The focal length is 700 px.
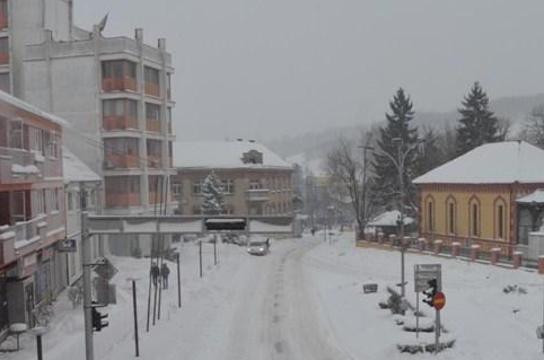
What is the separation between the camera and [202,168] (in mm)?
73837

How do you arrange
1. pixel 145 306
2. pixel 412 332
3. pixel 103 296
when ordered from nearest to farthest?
pixel 103 296 < pixel 412 332 < pixel 145 306

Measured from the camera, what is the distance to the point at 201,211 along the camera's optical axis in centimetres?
7144

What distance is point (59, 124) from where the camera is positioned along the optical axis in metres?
32.1

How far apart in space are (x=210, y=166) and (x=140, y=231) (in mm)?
52843

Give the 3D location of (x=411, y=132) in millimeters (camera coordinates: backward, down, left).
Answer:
(-72933, -4917, -14524)

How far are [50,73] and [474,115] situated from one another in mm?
42803

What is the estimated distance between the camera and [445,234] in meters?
50.3

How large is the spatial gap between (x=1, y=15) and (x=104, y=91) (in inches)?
392

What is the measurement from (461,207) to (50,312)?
29.8 meters

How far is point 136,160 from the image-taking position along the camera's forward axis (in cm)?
5077

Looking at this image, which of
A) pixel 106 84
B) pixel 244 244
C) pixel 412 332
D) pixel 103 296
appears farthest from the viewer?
pixel 244 244

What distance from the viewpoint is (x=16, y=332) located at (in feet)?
73.1

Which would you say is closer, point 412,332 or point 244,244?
point 412,332

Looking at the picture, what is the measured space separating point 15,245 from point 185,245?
34.5 metres

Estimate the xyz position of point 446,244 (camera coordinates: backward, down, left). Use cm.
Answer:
(-4879, 452, -1225)

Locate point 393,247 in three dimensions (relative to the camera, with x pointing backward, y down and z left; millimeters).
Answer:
(-51546, 5026, -8997)

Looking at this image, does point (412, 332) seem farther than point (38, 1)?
No

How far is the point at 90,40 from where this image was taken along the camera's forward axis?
50500 mm

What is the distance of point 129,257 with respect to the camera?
49.7 m

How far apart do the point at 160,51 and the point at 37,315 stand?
29942 mm

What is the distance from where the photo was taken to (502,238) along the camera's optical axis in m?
44.4

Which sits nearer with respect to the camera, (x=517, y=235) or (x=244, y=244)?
(x=517, y=235)
